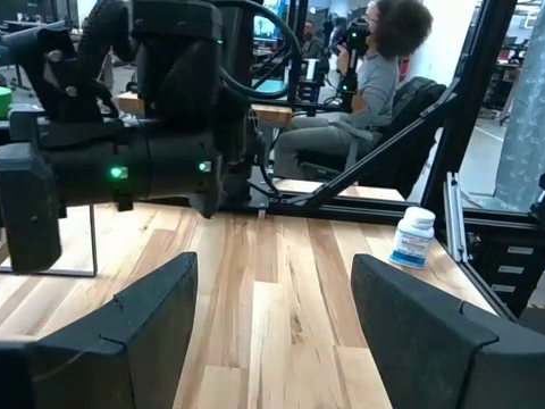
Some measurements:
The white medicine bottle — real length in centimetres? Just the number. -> 9.3
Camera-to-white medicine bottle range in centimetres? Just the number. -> 55.4
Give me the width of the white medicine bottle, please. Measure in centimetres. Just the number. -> 5.3
